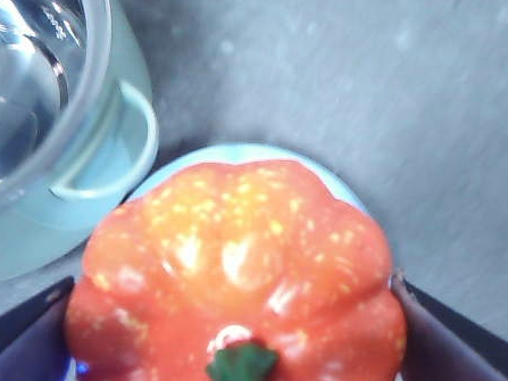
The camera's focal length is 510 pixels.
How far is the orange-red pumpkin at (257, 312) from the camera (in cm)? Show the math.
Physical size ≈ 7.3 cm
Opposite edges: (67, 312), (401, 312)
Size in pixels = 401 - 67 = 334 px
Distance from the camera = focal length · physical size / size in pixels = 510 · 7.3 / 334 = 11.1 cm
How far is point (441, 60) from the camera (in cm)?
41.7
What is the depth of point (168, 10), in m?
0.434
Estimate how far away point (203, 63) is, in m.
0.422
